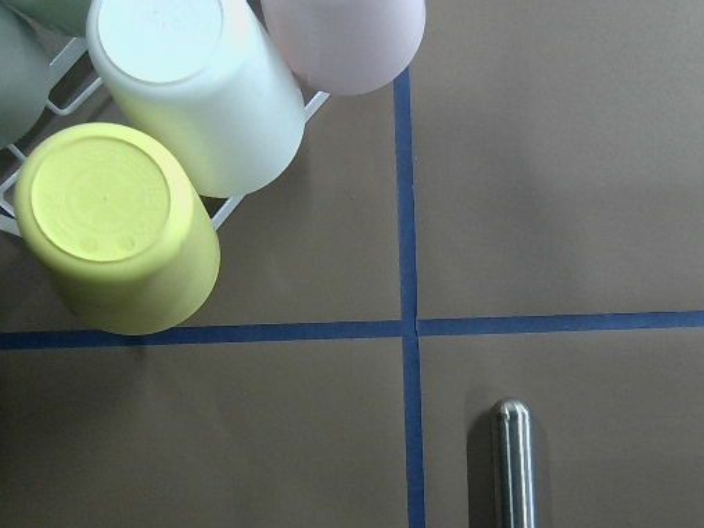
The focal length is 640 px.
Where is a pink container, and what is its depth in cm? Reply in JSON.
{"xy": [345, 47], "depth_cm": 27.1}
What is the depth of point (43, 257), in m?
0.22
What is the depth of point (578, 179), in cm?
38.7
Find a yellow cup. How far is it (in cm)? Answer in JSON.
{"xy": [114, 221], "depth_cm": 21.9}
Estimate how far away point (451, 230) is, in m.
0.38
